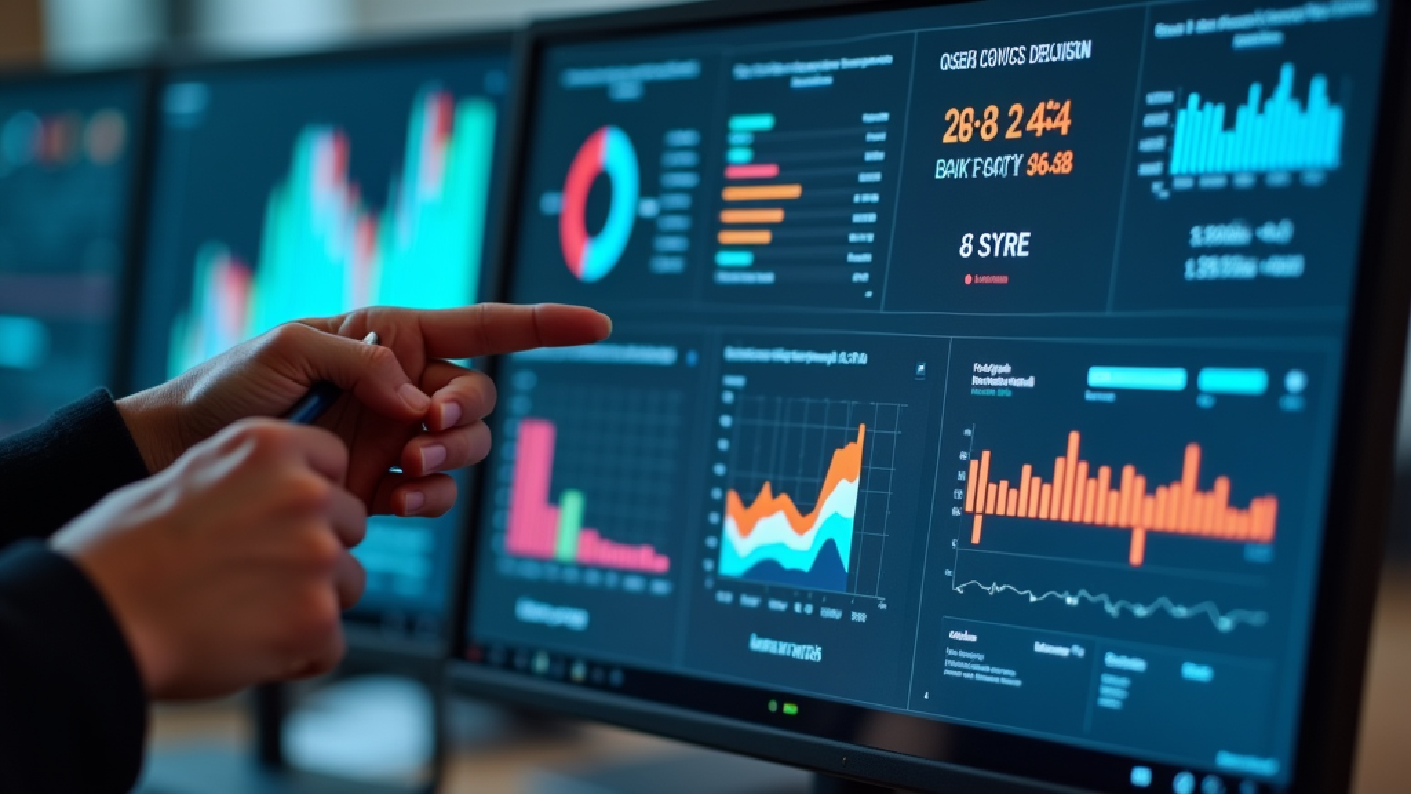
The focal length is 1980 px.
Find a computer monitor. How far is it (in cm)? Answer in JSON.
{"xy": [330, 239], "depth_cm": 103.6}
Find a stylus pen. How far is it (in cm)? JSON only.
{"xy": [320, 396], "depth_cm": 77.4}
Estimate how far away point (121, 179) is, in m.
1.160
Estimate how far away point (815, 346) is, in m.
0.804
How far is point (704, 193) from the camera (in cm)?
84.9
